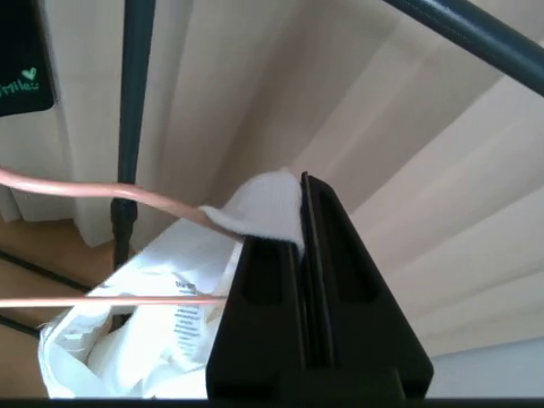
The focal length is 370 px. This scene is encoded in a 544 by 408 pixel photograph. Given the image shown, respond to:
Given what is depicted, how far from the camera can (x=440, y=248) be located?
0.762 metres

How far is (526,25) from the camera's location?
0.397 meters

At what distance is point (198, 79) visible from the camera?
0.580 metres

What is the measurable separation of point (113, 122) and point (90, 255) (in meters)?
0.641

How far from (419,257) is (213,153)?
1.653 ft

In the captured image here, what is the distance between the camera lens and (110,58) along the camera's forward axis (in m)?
0.619

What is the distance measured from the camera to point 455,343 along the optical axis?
111.2 centimetres

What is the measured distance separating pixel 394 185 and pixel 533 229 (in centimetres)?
25.7

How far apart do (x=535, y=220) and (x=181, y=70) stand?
2.093 ft

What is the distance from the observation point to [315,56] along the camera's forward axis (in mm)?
528

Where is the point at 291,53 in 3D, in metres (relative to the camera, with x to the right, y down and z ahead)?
(0.030, -0.226, 0.551)

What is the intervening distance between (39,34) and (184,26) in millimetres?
237

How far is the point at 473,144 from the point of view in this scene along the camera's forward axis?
54.2 centimetres

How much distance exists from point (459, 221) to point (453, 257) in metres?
0.126

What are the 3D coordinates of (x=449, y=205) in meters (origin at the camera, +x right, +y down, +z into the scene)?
(0.316, 0.003, 0.659)

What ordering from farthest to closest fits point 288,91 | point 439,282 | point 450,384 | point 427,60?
point 450,384
point 439,282
point 288,91
point 427,60

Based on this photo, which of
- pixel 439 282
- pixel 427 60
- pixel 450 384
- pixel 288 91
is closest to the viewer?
pixel 427 60

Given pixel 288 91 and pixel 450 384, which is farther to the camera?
pixel 450 384

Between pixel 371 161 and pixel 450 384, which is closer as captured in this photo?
pixel 371 161

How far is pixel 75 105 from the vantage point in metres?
0.684

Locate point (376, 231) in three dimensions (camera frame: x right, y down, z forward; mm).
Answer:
(220, 58, 778)

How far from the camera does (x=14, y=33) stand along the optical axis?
1.719 feet

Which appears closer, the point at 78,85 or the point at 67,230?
the point at 78,85
